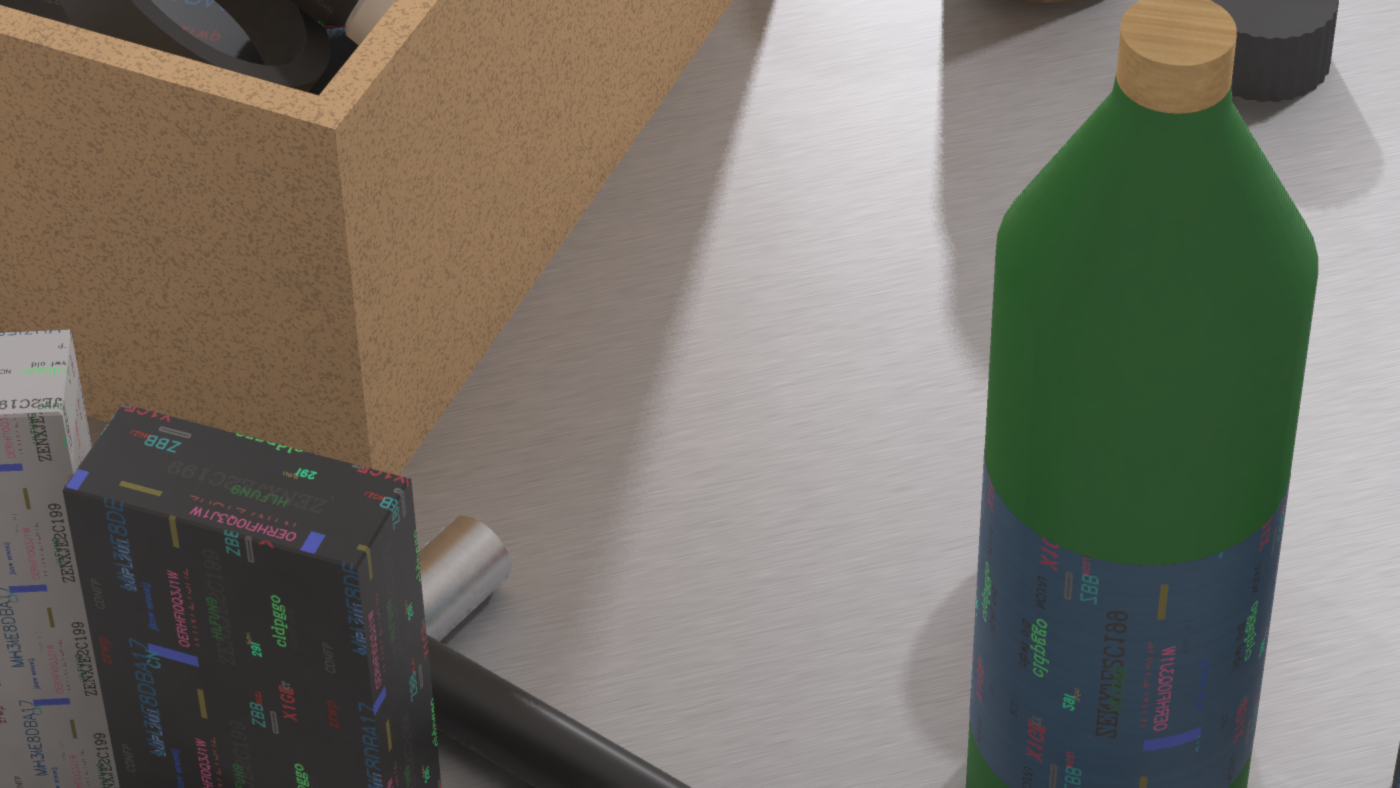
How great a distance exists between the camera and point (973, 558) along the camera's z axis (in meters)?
1.249

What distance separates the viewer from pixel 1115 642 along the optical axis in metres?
1.058

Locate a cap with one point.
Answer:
(1281, 46)

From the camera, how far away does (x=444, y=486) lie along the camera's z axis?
127.7 centimetres

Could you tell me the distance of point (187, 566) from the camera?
1.037m

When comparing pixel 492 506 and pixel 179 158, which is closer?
pixel 179 158

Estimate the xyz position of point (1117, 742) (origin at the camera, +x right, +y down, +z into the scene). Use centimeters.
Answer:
(12.3, 10.2, 108.8)

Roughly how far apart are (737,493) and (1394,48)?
13.81 inches

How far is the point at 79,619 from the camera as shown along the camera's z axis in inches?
44.33

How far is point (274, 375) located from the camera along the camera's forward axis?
1245 mm

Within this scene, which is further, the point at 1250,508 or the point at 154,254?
the point at 154,254

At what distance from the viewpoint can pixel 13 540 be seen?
1100 mm

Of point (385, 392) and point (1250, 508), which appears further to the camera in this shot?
point (385, 392)

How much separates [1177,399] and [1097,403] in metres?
0.022

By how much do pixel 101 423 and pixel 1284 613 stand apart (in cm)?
41.6

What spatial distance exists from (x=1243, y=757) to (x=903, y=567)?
0.538 feet

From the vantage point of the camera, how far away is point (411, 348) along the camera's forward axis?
1259mm

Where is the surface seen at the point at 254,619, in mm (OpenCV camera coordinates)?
(-126, 64, 1043)
